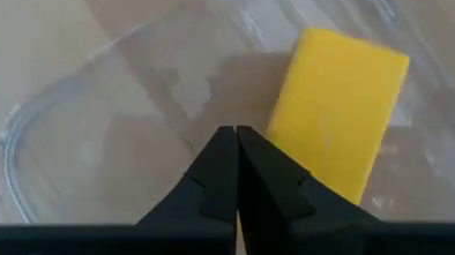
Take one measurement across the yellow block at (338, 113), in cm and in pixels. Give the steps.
Real span ≈ 2.7 cm
Opposite edges: (281, 93), (383, 130)
Span in pixels = √((383 - 281)² + (130 - 93)²) = 109 px
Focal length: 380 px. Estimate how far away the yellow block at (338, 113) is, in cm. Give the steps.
Depth = focal length × real span / span in pixels = 380 × 2.7 / 109 = 9.4 cm
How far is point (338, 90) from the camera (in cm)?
9.7
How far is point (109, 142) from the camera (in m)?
0.12
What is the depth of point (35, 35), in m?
0.12
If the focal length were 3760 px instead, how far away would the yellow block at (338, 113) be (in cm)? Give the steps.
Depth = focal length × real span / span in pixels = 3760 × 2.7 / 109 = 93.1 cm
